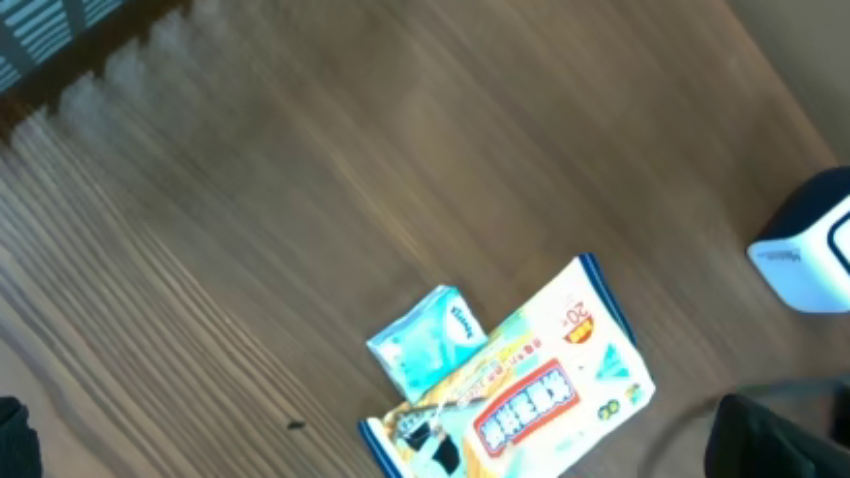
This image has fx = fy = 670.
[request] left or right for the packet at pixel (x=435, y=338)
[reply] right
[request] Is the gripper going to be short of the packet at pixel (x=435, y=338) even after moving 0.46 meters in the direction it points?
[reply] no
